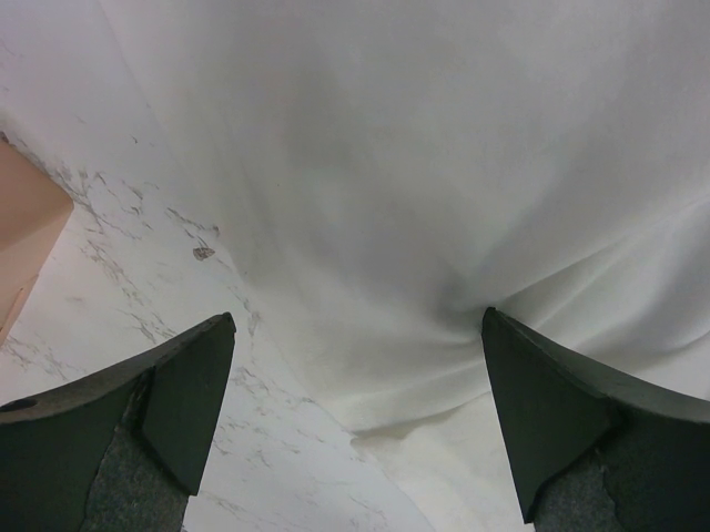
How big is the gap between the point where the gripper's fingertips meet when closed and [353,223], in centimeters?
3.4

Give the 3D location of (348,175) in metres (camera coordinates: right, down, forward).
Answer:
(-0.004, -0.029, 0.136)

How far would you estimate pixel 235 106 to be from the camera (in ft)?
0.435

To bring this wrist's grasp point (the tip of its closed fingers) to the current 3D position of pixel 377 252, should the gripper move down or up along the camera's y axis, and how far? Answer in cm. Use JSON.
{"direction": "up", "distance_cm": 2.4}

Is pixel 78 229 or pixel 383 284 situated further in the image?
pixel 78 229

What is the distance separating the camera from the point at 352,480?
0.806 feet

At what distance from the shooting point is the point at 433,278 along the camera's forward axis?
0.150 meters

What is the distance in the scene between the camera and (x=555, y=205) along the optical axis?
12.4cm

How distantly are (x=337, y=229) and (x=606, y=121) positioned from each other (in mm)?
84

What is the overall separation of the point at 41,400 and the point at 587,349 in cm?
15.3

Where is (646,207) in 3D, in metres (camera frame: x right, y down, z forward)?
(0.077, -0.016, 0.117)

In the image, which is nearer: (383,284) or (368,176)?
(368,176)

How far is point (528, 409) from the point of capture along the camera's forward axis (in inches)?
4.26

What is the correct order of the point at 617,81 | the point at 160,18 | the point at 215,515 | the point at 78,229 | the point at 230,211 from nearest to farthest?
1. the point at 617,81
2. the point at 160,18
3. the point at 230,211
4. the point at 78,229
5. the point at 215,515

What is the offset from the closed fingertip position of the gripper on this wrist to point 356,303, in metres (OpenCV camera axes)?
(0.000, -0.005, 0.017)

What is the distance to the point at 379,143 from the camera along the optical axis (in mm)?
127

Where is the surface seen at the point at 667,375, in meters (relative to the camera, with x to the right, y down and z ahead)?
(0.104, 0.037, 0.146)

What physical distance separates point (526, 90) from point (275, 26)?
68 mm

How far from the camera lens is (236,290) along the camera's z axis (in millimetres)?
180

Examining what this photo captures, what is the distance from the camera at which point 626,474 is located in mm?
69

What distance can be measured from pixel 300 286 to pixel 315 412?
0.263 ft

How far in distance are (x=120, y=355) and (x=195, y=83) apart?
16.7cm

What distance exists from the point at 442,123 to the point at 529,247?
4.7 centimetres

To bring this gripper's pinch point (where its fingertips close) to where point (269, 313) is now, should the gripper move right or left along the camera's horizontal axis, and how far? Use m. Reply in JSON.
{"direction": "left", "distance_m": 0.037}

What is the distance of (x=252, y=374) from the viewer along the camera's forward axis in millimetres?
211

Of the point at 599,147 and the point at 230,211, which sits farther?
the point at 230,211

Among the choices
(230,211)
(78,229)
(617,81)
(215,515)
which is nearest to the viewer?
(617,81)
